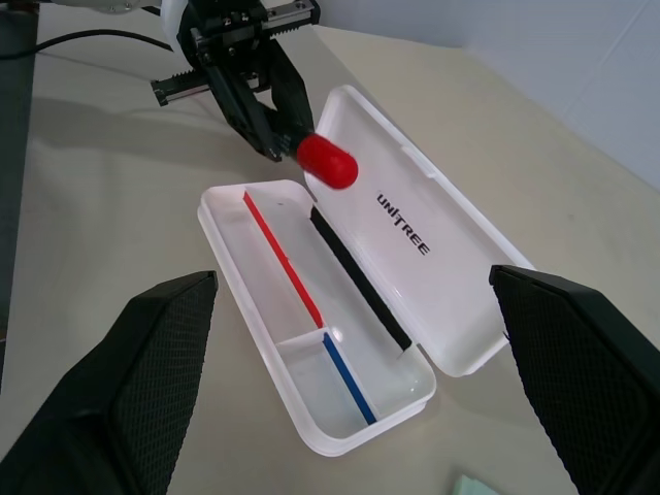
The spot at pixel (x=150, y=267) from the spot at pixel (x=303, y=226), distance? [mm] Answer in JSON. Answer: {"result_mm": 118}
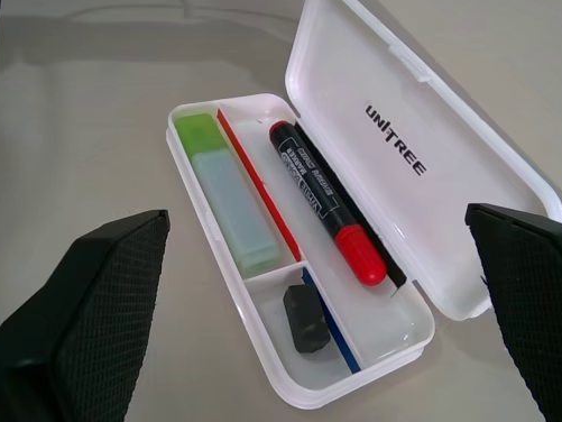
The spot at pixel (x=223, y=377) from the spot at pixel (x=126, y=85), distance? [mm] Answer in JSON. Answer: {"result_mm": 221}
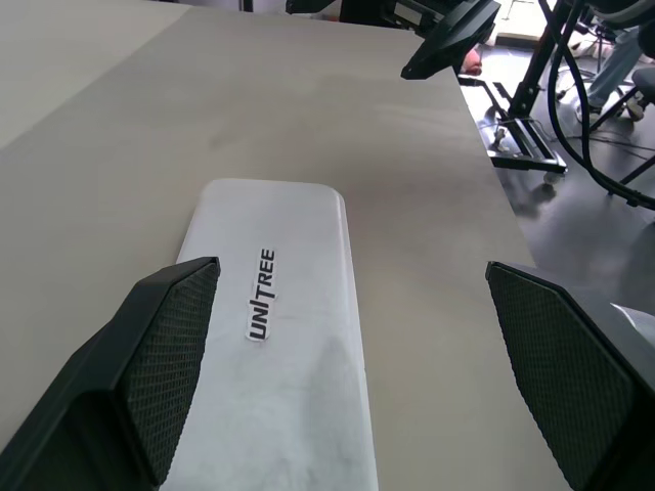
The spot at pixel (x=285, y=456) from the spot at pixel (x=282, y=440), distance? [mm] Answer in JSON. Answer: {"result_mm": 6}
